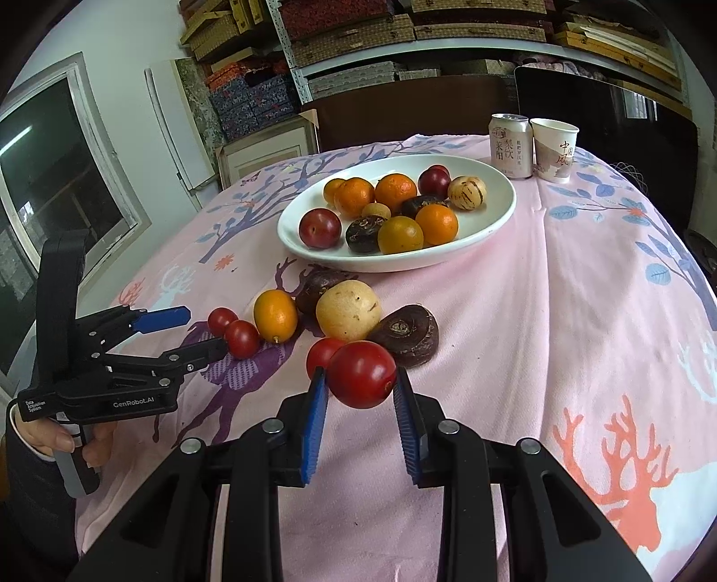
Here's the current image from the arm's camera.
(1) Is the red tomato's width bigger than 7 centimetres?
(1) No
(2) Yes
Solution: 1
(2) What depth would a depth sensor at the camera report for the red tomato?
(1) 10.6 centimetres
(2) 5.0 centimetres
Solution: 1
